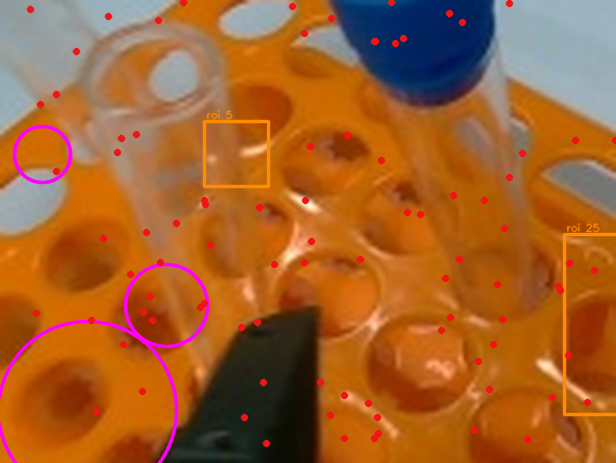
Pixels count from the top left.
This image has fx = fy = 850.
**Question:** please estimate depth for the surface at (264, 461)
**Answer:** 0.070 m

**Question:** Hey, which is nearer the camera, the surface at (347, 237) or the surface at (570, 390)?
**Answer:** The surface at (570, 390)

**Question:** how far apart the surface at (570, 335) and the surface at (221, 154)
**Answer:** 0.073 m

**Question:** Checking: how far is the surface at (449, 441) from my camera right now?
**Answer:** 0.132 m

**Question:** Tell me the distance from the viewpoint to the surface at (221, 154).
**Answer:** 0.100 m

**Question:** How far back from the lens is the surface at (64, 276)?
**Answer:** 0.172 m

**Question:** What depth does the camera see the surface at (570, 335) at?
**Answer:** 0.141 m

